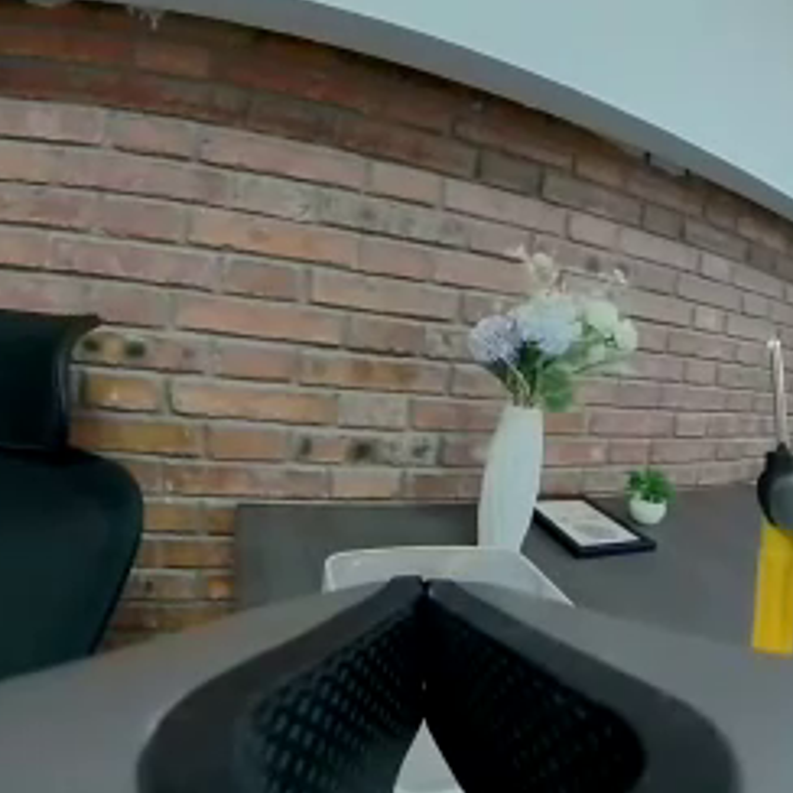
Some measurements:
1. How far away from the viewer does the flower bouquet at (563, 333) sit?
approx. 53.0 cm
